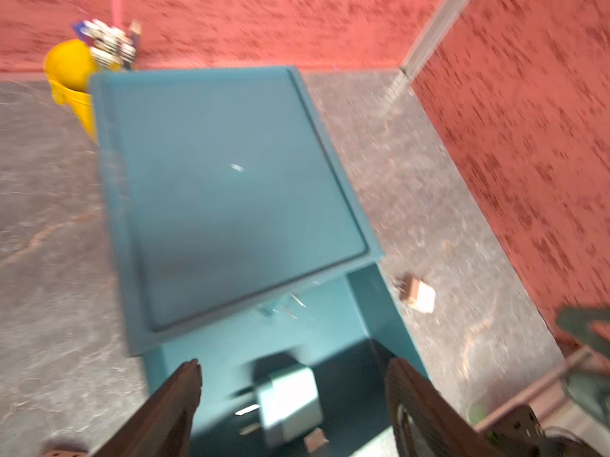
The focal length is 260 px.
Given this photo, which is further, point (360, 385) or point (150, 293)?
point (360, 385)

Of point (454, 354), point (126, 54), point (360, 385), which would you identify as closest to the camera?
point (360, 385)

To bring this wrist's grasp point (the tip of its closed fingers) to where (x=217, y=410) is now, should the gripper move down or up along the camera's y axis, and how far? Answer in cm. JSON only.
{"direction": "down", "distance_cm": 8.4}

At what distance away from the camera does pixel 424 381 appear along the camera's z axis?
8.2cm

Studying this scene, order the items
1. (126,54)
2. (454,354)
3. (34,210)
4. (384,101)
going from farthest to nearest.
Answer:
(384,101) > (454,354) > (34,210) > (126,54)

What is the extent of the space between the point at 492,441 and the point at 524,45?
2.210 ft

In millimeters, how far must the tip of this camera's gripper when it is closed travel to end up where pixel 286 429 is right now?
127

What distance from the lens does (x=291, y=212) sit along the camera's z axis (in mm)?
204

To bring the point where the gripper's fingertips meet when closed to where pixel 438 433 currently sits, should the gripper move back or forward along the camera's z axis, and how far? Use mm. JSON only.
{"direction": "back", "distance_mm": 29}

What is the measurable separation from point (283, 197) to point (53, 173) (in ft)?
1.299

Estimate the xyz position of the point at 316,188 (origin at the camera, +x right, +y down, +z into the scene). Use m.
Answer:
(0.009, -0.032, 0.219)

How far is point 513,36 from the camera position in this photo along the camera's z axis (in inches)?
21.30

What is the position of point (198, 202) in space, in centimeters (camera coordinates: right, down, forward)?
(-7.8, -1.8, 18.4)

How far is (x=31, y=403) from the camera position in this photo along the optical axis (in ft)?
0.899

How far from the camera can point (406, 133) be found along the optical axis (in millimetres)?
625

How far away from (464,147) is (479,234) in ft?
0.764

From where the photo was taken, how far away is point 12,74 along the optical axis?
40.0 cm

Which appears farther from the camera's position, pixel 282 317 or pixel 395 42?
pixel 395 42

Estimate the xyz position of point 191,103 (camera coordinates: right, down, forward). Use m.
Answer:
(-0.096, -0.099, 0.212)

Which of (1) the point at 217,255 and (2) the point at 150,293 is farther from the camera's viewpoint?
(1) the point at 217,255

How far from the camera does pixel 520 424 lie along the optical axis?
1.398 feet

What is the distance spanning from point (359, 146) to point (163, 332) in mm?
516

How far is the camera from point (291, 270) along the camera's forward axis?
7.37 inches

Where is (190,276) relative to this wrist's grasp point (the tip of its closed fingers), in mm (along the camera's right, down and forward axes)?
(-71, -21, 69)

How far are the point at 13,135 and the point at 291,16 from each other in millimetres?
516

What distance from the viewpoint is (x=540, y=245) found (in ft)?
1.887

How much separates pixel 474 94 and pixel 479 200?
240 millimetres
